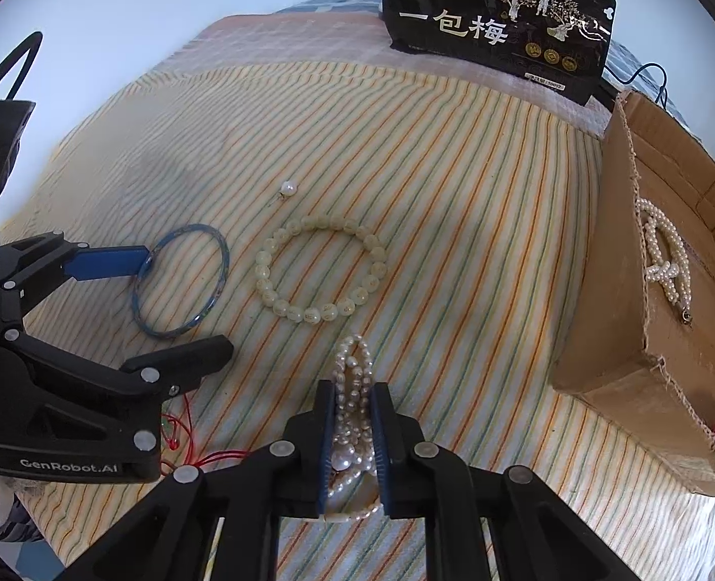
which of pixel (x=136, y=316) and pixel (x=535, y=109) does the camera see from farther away pixel (x=535, y=109)
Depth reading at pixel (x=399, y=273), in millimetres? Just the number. 141
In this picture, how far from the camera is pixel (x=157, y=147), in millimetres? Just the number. 210
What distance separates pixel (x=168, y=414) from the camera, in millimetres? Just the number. 119
